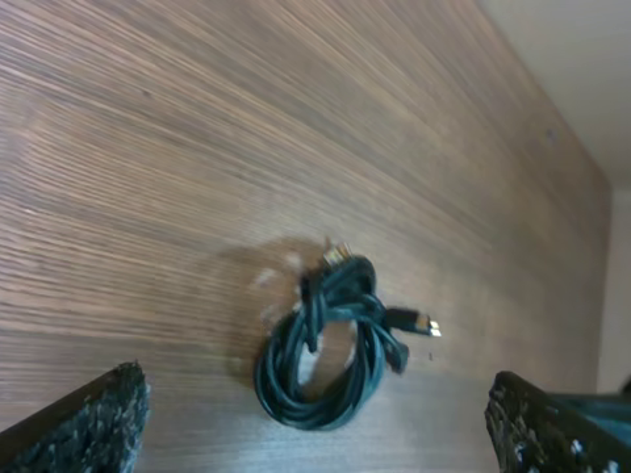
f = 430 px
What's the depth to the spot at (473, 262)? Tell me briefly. Around 448 mm.
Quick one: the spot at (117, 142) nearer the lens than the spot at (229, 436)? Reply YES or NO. YES
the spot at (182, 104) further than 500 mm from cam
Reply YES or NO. NO
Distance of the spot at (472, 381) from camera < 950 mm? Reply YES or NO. YES
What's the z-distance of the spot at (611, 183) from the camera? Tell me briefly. The spot at (611, 183) sits about 789 mm away.
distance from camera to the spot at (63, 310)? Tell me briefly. 195 mm.
